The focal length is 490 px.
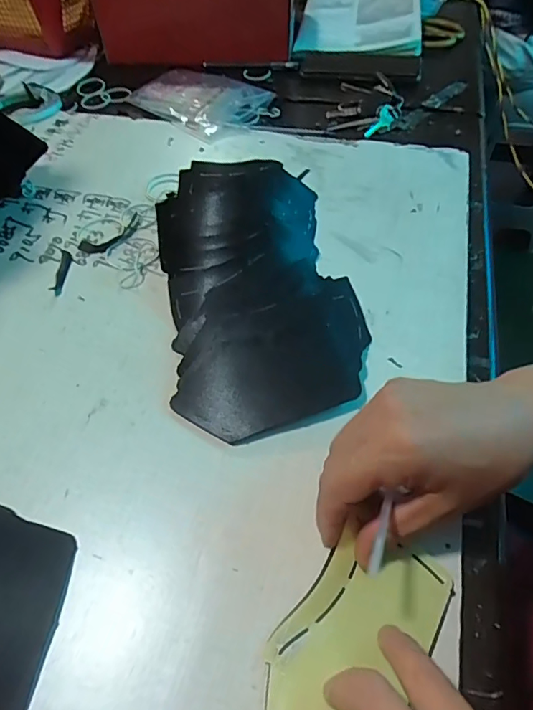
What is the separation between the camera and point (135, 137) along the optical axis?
600mm

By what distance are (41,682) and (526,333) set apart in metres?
1.394

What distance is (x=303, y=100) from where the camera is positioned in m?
0.647

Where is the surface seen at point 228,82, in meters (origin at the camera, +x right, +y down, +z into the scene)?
(-0.050, -0.361, 0.642)

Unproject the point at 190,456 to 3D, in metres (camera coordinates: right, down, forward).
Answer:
(-0.052, 0.069, 0.331)

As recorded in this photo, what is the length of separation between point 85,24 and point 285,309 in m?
0.689

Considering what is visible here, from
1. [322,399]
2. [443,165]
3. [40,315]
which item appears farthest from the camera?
[443,165]

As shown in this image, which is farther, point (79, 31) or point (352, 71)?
point (79, 31)

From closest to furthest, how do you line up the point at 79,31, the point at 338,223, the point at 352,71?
the point at 338,223 < the point at 352,71 < the point at 79,31

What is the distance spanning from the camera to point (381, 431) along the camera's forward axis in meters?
0.254

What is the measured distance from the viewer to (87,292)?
0.430 meters

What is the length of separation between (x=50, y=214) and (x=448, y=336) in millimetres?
410

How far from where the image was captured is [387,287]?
417 mm

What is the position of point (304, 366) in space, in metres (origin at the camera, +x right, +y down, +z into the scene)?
(0.028, 0.009, 0.354)

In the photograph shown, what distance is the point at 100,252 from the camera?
461 mm

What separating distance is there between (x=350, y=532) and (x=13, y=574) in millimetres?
195

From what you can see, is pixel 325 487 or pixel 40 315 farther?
pixel 40 315

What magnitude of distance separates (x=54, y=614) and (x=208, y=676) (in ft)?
0.306

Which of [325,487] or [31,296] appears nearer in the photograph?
[325,487]

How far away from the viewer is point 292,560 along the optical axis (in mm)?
287

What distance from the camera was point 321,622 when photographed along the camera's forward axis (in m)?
0.264

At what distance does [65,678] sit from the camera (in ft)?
0.837

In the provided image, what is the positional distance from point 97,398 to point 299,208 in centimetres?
25.6
